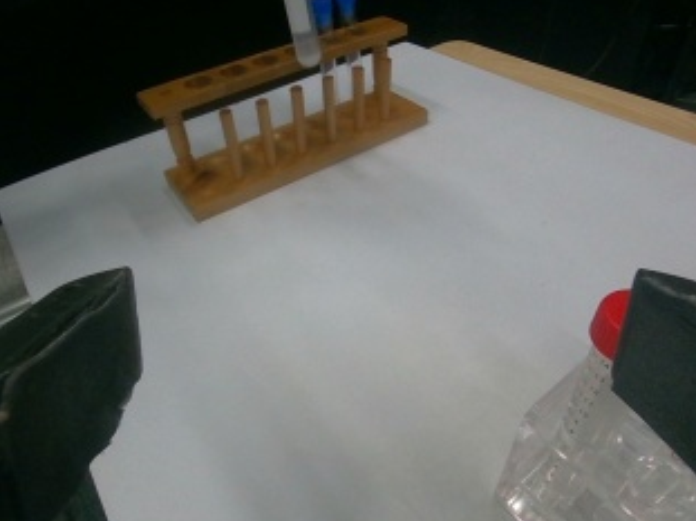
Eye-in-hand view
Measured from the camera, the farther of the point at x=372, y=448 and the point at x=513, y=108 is the point at x=513, y=108.
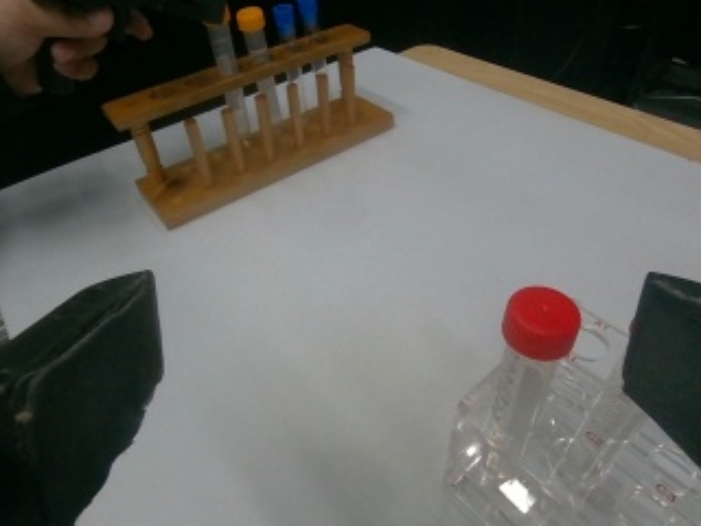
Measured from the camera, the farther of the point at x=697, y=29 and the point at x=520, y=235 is the point at x=697, y=29.
